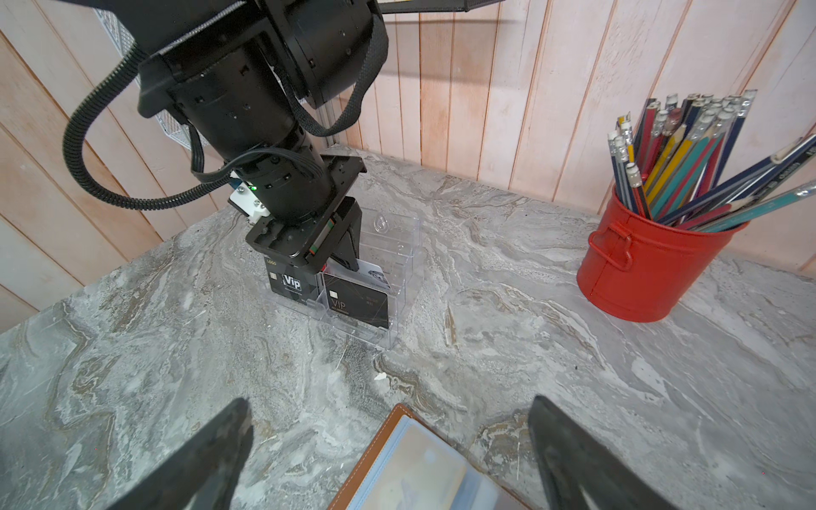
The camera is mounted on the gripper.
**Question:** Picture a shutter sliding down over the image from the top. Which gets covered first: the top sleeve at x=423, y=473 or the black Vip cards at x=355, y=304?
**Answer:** the black Vip cards

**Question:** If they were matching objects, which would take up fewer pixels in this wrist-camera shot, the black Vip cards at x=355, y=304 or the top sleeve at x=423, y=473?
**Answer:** the black Vip cards

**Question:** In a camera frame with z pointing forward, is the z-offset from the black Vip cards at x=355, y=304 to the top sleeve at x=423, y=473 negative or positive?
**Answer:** negative

